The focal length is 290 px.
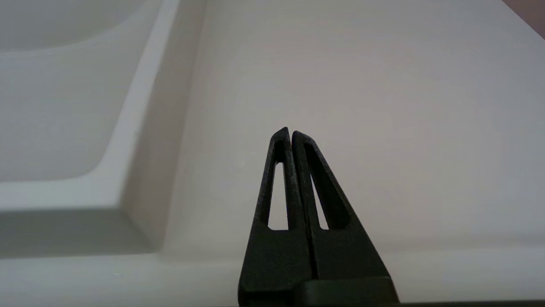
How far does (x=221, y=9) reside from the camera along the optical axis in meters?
0.382

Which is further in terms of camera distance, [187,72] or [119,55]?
[119,55]

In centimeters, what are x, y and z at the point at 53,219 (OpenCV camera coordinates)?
(-11.2, 3.4, 14.5)

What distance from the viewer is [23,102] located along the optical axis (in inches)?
11.76

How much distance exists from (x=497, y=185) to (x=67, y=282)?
31.6 cm

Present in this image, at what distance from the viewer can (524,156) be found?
23.5 centimetres

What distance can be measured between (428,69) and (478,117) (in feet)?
0.238

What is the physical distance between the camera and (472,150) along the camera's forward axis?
24.0cm

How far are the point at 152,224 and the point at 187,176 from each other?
2.22 inches

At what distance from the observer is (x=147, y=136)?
0.569ft

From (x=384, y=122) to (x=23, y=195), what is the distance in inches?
10.19

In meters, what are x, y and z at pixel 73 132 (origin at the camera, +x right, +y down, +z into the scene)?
(-0.190, -0.020, 0.272)

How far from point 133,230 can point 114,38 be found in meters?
0.294

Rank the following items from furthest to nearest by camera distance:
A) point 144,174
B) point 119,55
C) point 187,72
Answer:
point 119,55 > point 187,72 > point 144,174

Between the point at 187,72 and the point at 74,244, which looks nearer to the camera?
the point at 74,244

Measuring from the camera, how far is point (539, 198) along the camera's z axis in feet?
0.700

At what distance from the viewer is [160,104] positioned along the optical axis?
196mm

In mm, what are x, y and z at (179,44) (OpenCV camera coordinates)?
(-79, -94, 244)

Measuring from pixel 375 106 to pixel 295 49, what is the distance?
4.54 inches

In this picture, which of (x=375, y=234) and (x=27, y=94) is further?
(x=27, y=94)

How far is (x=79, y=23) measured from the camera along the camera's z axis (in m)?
0.352

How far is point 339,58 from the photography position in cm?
31.4

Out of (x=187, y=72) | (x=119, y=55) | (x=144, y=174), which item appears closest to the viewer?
(x=144, y=174)
